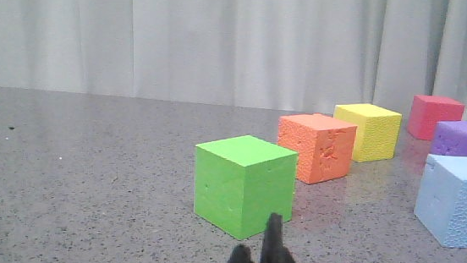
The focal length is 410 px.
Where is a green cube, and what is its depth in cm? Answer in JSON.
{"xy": [244, 185], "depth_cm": 30.4}
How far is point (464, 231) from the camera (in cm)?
33.5
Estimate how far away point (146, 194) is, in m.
0.386
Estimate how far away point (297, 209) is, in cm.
38.3
